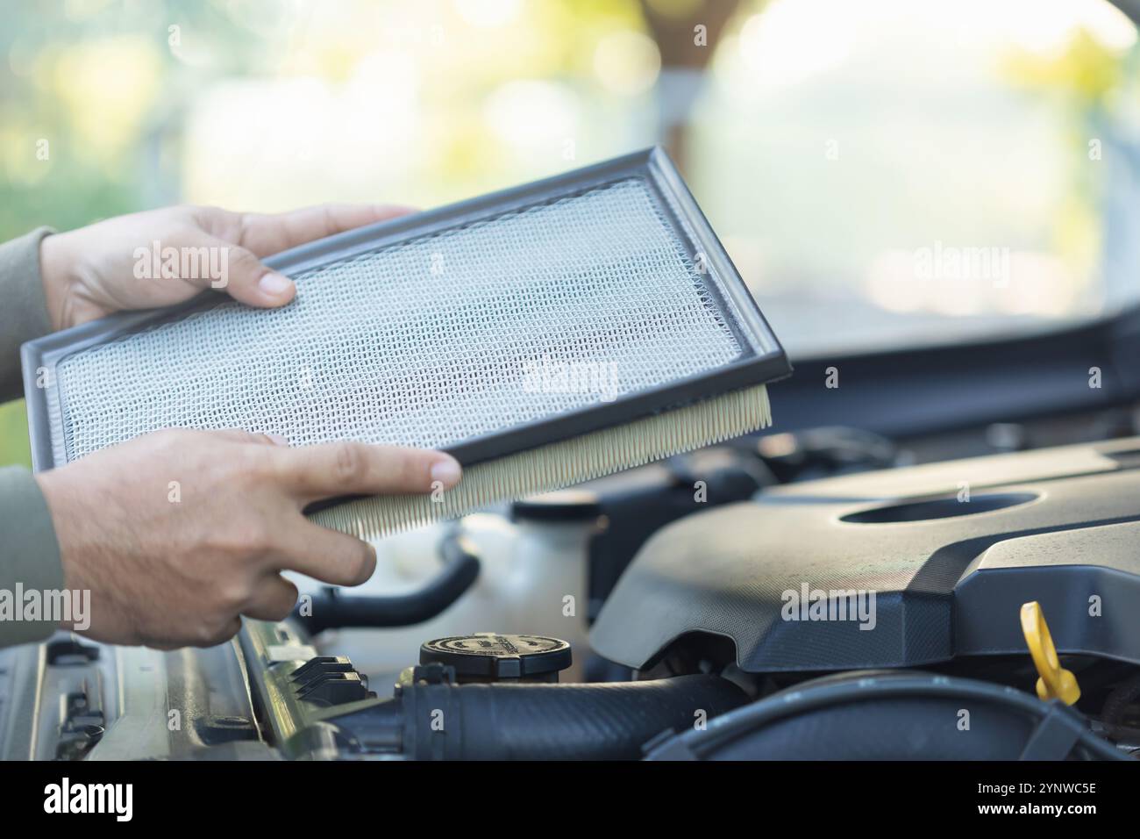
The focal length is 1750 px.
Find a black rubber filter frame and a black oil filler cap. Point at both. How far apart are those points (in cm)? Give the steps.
Black rubber filter frame: at (437, 221), depth ≈ 72.3 cm
Black oil filler cap: at (500, 656), depth ≈ 64.5 cm
Gap across the image ≈ 17.2 cm
Depth gap = 72.3 − 64.5 = 7.8 cm
Total distance = √(gap across the image² + depth gap²) = √(17.2² + 7.8²) = 18.9 cm
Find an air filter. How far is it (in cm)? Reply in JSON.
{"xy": [451, 344], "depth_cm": 66.8}
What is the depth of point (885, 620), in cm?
62.8
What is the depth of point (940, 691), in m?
0.57
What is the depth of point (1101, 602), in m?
0.60
